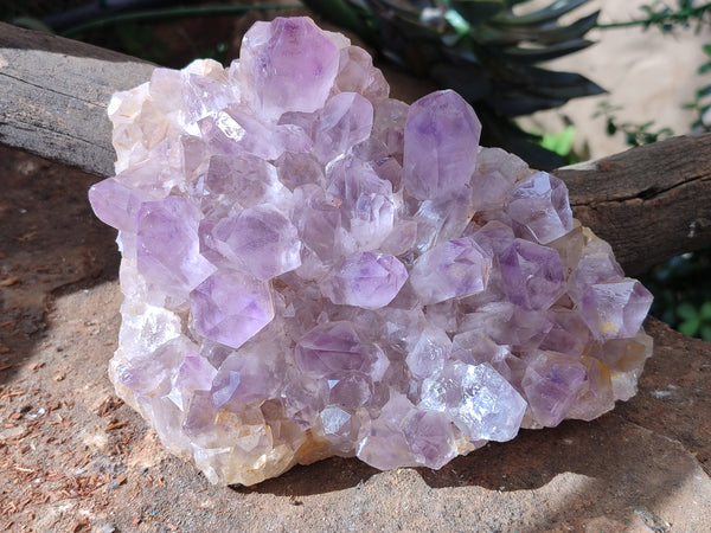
- the agave plant leaf at (x=538, y=32) camera range: 0.786 metres.
